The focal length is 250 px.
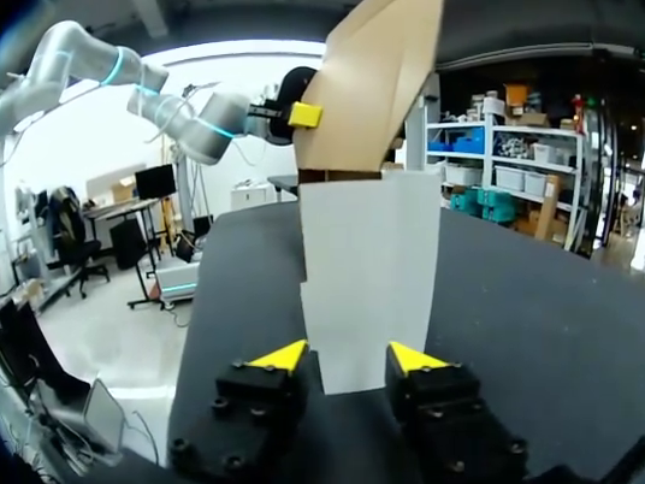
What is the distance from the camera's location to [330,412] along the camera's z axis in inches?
5.43

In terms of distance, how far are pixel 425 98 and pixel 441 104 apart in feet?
1.235

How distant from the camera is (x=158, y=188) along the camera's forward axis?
1.723m

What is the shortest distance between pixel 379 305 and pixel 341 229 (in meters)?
0.050

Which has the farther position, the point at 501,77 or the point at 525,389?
the point at 501,77

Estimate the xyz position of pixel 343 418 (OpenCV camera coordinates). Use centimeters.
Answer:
(1.1, 11.3, 13.3)

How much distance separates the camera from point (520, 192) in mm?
1991

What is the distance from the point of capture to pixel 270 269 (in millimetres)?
358

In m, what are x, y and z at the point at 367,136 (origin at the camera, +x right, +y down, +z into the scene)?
(0.025, -0.061, 0.134)

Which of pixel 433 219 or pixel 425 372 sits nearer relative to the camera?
pixel 425 372

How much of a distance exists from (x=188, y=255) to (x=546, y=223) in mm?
2982

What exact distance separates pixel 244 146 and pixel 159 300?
2051 millimetres

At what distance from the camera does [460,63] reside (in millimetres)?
2571

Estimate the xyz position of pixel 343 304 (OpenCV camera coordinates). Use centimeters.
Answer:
(1.1, 3.4, 13.6)

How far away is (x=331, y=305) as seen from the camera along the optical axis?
0.136 meters

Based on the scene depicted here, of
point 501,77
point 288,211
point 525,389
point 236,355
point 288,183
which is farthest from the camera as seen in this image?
point 501,77

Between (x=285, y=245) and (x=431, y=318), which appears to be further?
(x=285, y=245)

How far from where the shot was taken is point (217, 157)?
1.564 feet

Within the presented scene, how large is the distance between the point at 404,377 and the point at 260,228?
1.719 ft

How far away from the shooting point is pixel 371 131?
0.429 feet

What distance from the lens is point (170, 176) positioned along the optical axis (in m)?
1.755

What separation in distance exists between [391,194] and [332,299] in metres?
0.064

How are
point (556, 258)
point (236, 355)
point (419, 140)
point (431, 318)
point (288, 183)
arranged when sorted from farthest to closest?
point (419, 140), point (288, 183), point (556, 258), point (431, 318), point (236, 355)
